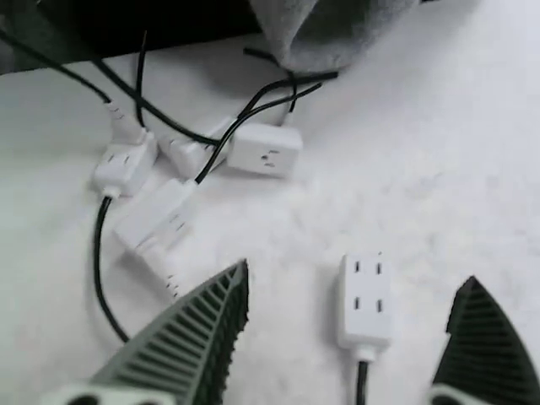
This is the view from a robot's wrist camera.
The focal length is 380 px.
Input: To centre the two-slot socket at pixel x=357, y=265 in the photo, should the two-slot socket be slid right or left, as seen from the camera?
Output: left
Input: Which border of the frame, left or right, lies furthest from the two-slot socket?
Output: left
